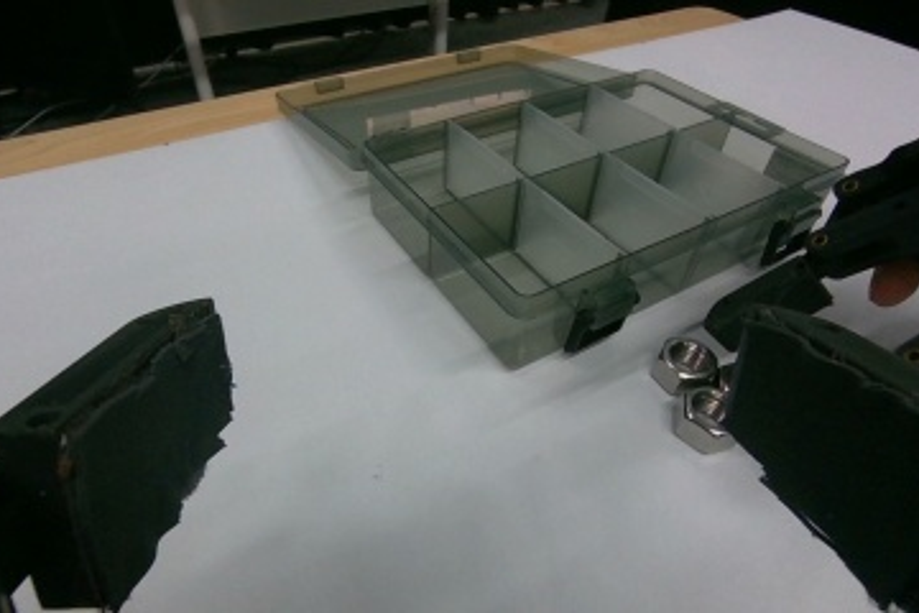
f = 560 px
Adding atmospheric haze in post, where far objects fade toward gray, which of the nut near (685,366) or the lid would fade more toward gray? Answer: The lid.
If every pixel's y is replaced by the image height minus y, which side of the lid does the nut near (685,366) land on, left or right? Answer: Right.
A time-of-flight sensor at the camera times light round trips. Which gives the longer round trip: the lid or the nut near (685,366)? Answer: The lid.
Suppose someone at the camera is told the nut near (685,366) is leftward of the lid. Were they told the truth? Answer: No.
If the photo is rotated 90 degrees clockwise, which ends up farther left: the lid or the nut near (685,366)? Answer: The nut.
